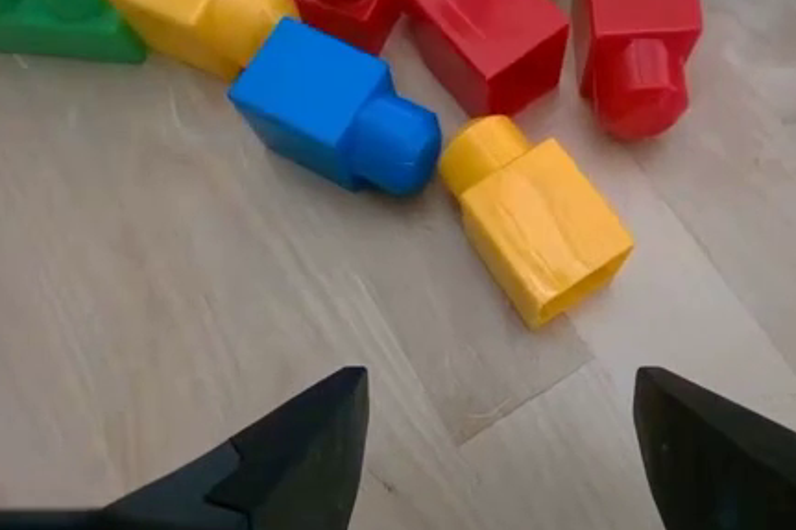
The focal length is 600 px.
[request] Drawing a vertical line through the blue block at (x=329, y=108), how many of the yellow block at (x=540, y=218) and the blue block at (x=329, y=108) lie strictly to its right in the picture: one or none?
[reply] one
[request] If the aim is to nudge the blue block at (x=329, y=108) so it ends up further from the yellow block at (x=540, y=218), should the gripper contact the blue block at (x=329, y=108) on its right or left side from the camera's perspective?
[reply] right
